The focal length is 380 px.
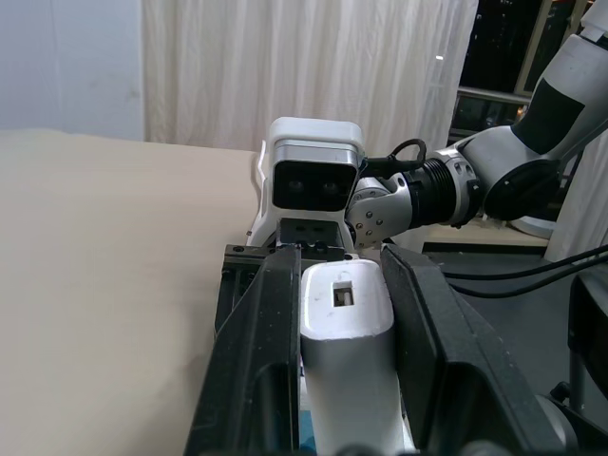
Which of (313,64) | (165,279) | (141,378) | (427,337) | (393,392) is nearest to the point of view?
(427,337)

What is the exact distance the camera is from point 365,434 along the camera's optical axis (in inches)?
3.52

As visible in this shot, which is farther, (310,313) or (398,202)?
(398,202)

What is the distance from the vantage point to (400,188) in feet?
0.961

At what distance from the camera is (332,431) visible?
0.091 m

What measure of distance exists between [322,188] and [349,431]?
0.403 feet

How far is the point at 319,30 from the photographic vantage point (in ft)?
4.709

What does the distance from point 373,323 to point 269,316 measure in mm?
24

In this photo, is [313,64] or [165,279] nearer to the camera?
[165,279]

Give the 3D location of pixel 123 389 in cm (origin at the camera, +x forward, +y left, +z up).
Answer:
(17.6, 8.5, -7.6)

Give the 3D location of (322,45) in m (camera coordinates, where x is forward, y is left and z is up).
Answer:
(1.457, -0.070, 0.721)

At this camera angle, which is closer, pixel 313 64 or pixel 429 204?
pixel 429 204

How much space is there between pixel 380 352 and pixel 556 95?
0.281 metres

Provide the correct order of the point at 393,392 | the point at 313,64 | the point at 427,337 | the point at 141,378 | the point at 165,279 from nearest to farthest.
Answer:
1. the point at 427,337
2. the point at 393,392
3. the point at 141,378
4. the point at 165,279
5. the point at 313,64

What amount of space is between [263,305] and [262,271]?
0.046 feet

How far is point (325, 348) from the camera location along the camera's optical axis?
7.7cm

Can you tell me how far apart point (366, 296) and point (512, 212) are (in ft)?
0.875

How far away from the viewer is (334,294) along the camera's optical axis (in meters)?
0.088

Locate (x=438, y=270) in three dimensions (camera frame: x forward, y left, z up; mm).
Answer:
(80, -29, -9)

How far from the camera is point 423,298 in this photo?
7.0cm

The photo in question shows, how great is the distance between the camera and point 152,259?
287mm

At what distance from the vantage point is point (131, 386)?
0.178 meters

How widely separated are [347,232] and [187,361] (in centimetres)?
11.3
